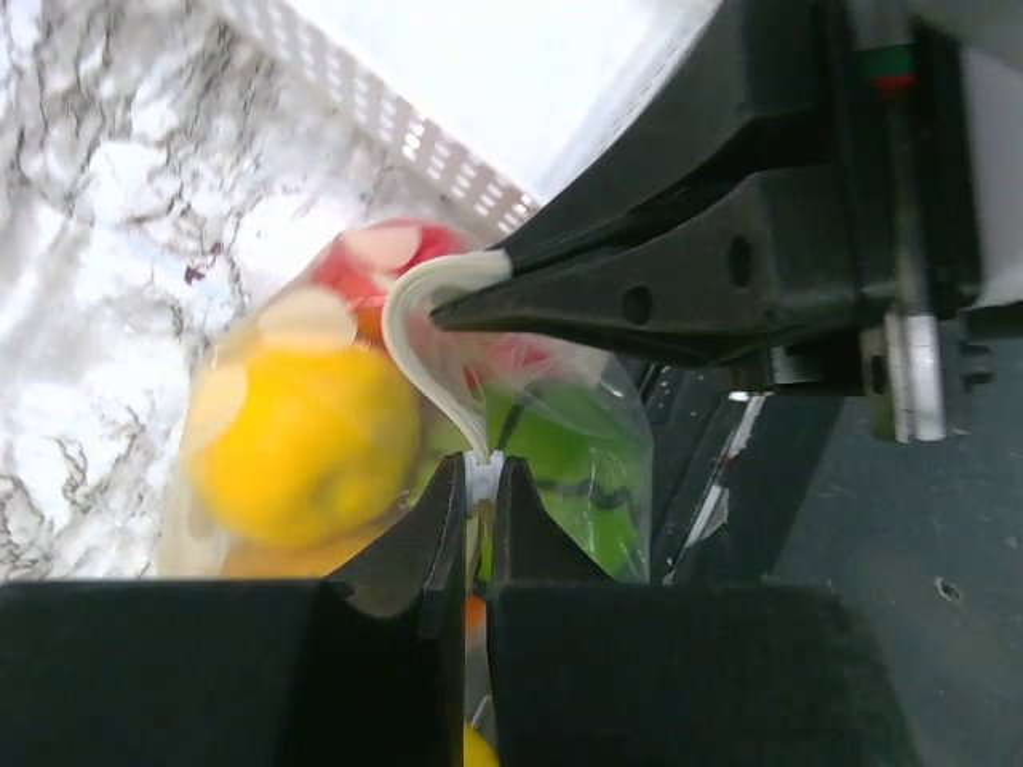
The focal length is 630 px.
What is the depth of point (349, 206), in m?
0.325
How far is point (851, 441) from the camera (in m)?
0.405
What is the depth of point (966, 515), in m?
0.430
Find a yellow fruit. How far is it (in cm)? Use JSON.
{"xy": [299, 443], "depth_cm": 19.1}
